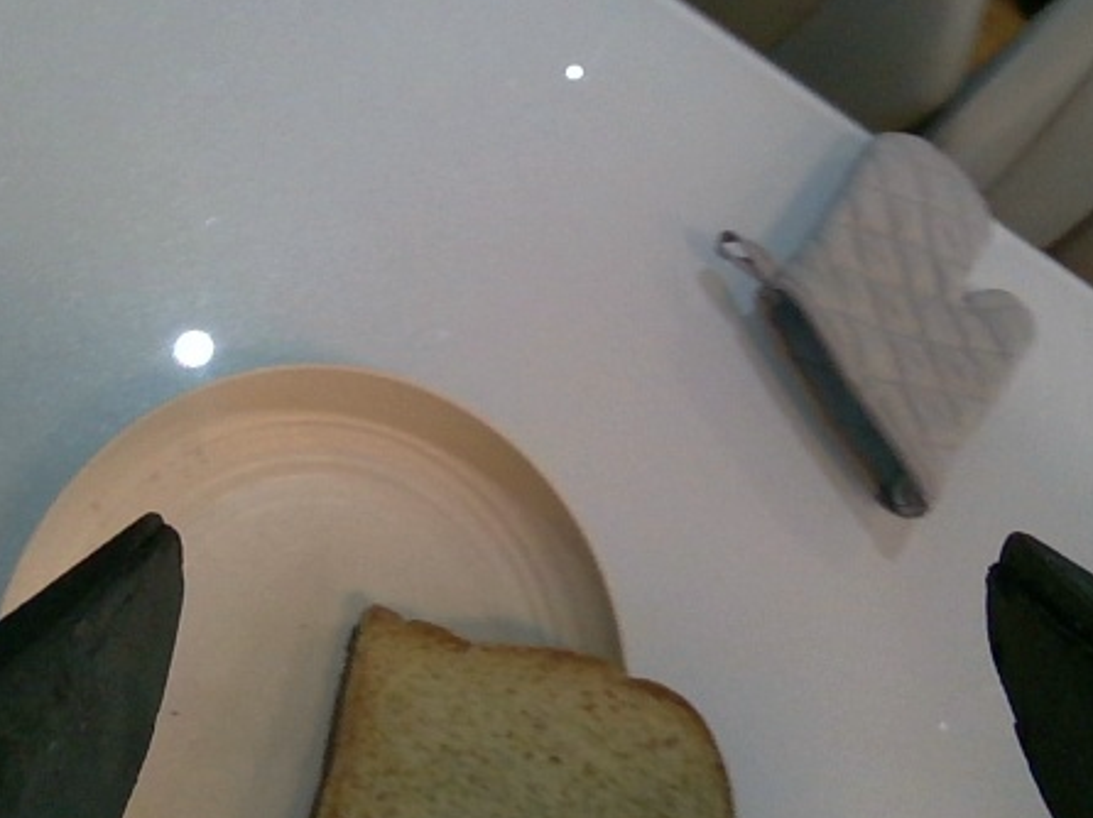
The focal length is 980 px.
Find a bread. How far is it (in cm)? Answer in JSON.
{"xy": [508, 784], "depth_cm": 31.1}
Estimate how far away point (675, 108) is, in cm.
59.7
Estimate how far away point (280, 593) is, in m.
0.344
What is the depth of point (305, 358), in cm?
40.6
